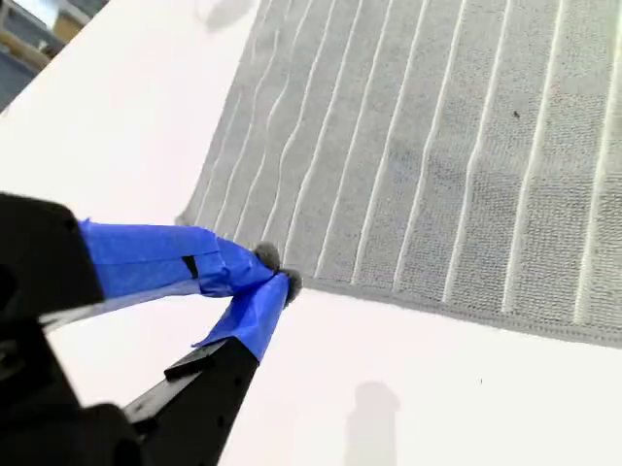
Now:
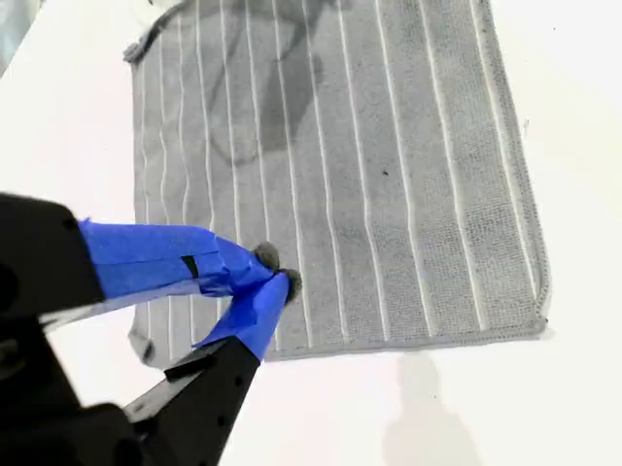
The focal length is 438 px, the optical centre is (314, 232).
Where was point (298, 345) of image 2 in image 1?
[340, 278]
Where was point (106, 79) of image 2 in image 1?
out of view
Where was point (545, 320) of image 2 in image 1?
out of view
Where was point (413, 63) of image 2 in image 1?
out of view
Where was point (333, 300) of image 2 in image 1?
[397, 240]
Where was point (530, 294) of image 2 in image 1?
out of view
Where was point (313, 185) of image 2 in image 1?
[421, 112]
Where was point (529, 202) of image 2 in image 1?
out of view
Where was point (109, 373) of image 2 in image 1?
hidden
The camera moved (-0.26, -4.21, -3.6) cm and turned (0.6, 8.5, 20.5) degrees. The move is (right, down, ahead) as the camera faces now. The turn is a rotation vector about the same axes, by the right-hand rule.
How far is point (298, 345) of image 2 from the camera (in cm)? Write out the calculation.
Match in image 1: (340, 278)
Lens distortion: small
Corrected for the turn = (340, 278) rotated by (-0.6, -8.5, -20.5) degrees = (292, 282)
Shift in y = 282 - 345 = -63 px
Pixels from centre = 282 - 232 = 50 px
Depth = (focal length · move down - pixels from centre · move ahead) / shift = (438 · (-4.21) - 50 · (-3.6)) / (-63) = (-1843.98 - (-180)) / (-63) = -1663.98 / (-63) = 26.4 cm
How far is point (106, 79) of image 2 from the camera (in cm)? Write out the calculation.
Match in image 1: out of view, so can't triangulate
Estimated depth ≈ 45.0 cm
